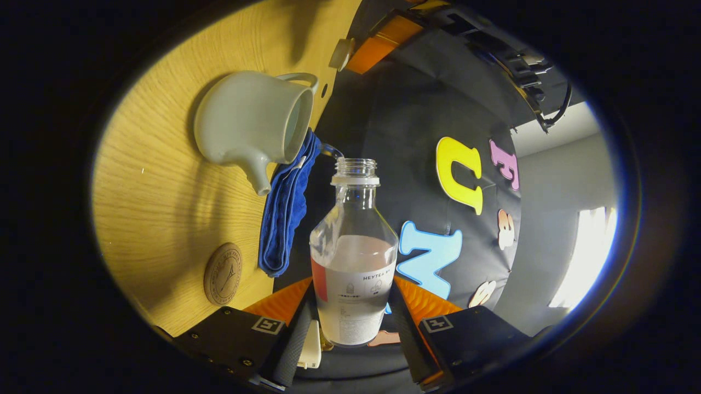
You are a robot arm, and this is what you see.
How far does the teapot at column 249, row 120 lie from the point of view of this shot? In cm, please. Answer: 6.7
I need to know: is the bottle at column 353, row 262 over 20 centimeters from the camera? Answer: no
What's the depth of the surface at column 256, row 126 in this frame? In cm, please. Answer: 6.9
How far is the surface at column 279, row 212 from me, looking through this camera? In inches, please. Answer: 10.3
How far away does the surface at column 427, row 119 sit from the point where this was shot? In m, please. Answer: 0.570
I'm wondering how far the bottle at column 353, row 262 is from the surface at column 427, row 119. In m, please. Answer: 0.695
